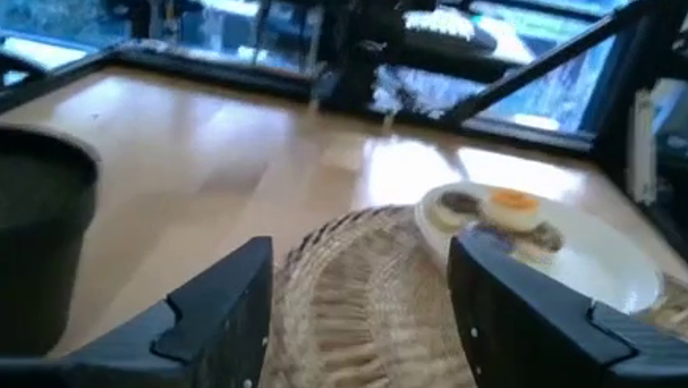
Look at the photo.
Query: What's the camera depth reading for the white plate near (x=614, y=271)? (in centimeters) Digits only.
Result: 45.3
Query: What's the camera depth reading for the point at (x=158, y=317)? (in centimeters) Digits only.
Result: 6.8
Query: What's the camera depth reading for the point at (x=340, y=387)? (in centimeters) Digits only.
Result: 29.1
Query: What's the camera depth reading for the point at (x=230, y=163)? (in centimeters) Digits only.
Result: 52.9
